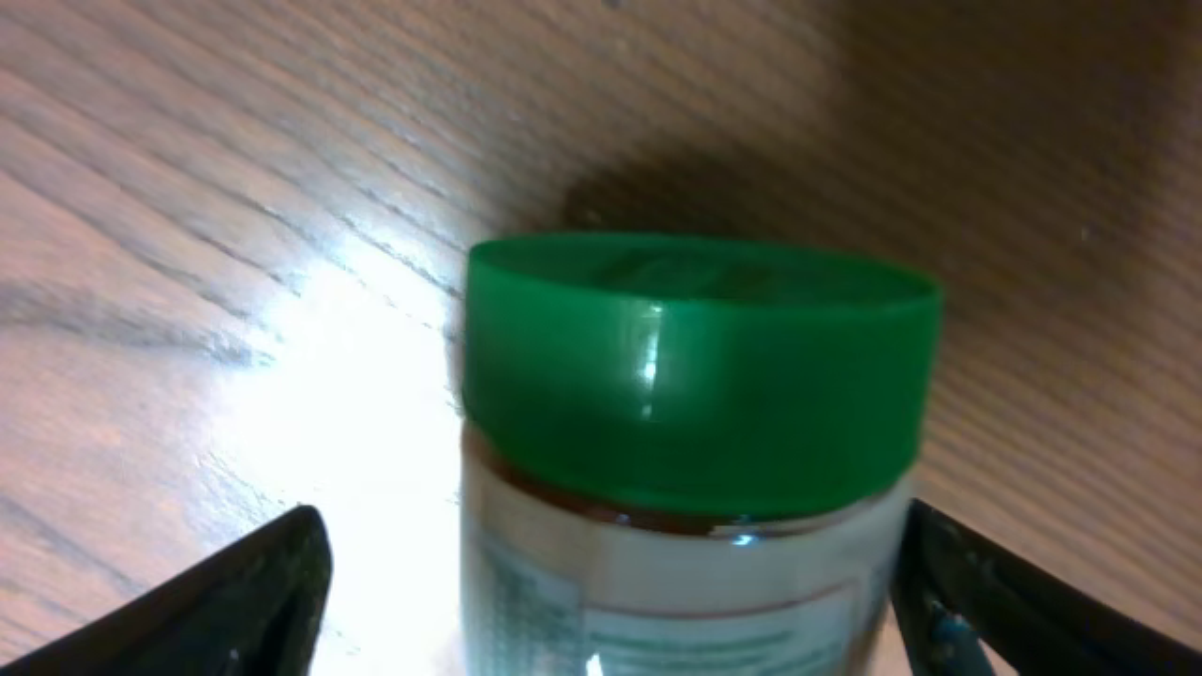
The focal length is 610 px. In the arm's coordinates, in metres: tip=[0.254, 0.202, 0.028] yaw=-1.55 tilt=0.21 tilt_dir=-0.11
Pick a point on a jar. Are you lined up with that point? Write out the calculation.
Jar: at (737, 560)
Where the gripper would land: (594, 559)
Gap right in the picture ≈ 0.019 m
Gap up in the picture ≈ 0.008 m
Picture right, in the arm's axes = (cos(yaw), sin(yaw)) = (cos(-1.55), sin(-1.55)) = (0.021, -1.000)
Picture up, in the arm's axes = (-sin(yaw), cos(yaw)) = (1.000, 0.021)
Move = gap right × picture right + gap up × picture up = 0.019 × (0.021, -1.000) + 0.008 × (1.000, 0.021) = (0.008, -0.019) m
Goal = tip + move = (0.254, 0.202) + (0.008, -0.019) = (0.262, 0.183) m
Length of the move = √(0.008² + (-0.019)²) = 0.021 m
Lined up (within 0.02 m)? 0.021 ≥ 0.02, so no
